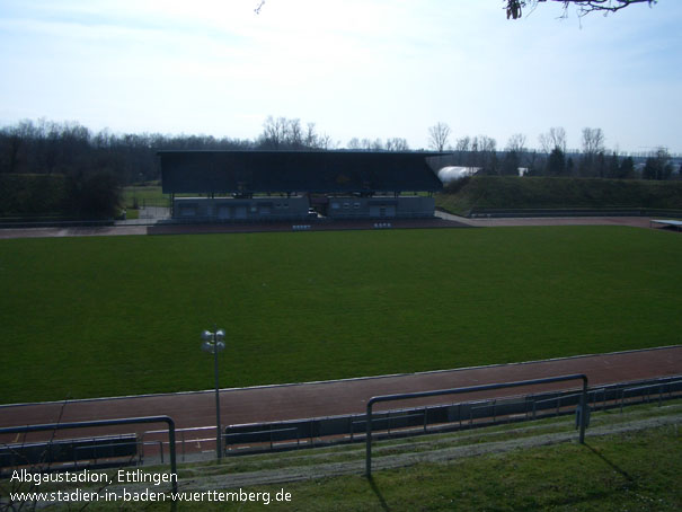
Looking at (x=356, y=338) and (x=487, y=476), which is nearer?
(x=487, y=476)

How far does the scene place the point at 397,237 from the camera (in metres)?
46.1

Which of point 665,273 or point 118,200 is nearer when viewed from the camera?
point 665,273

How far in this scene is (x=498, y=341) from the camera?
65.5 ft

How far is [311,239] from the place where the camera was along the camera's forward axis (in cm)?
4369

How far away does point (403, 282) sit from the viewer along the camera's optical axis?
29.2 meters

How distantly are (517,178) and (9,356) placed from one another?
6408 centimetres

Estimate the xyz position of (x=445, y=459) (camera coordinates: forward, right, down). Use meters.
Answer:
(5.63, 1.10, 2.14)

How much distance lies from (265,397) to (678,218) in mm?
63171

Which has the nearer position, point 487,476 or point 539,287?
point 487,476

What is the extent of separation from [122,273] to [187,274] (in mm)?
3713

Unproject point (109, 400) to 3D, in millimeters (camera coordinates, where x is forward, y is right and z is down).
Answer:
(14859, -6423, 4026)

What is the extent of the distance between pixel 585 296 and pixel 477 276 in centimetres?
600

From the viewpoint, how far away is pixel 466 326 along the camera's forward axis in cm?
2164

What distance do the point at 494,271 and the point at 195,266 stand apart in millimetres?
18136

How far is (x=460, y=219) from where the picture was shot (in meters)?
59.1

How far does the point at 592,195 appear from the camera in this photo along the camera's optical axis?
6838cm

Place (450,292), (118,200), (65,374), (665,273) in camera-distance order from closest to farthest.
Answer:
(65,374)
(450,292)
(665,273)
(118,200)

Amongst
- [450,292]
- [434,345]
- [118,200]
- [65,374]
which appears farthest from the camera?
[118,200]

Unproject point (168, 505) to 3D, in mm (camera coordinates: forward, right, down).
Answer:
(4566, -1473, 2133)

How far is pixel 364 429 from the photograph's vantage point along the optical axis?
1234 cm

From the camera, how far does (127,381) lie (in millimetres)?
16094

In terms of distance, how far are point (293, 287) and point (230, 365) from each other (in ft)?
34.3
